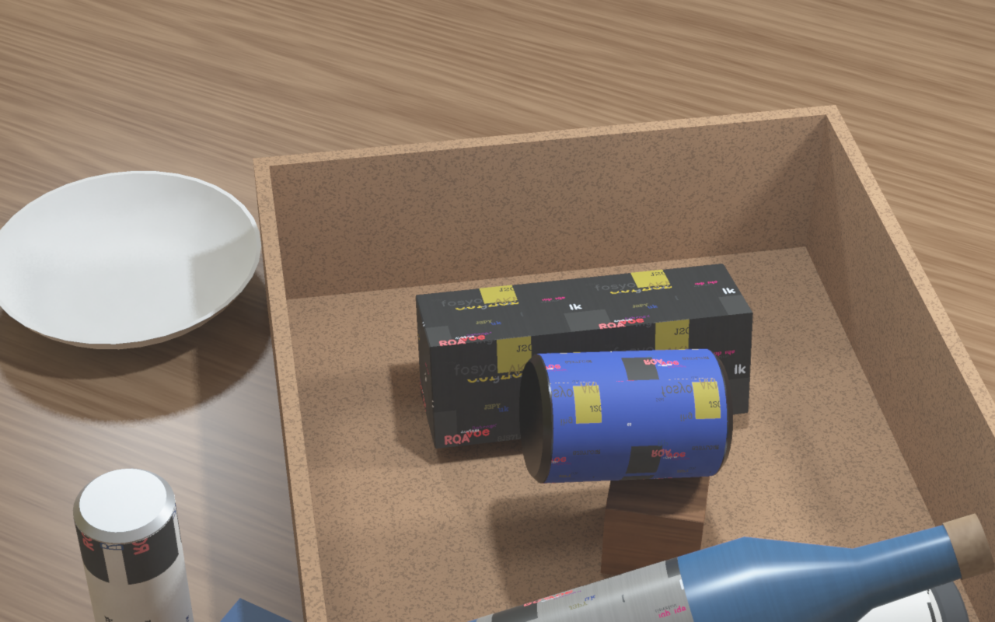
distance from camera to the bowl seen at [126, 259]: 4.3 feet.
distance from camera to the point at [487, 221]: 4.2 feet.
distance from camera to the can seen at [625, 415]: 3.4 feet.
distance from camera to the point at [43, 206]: 4.3 feet.
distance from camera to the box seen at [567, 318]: 3.8 feet.
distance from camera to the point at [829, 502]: 3.8 feet.
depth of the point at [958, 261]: 4.4 feet.
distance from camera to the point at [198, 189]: 4.4 feet.
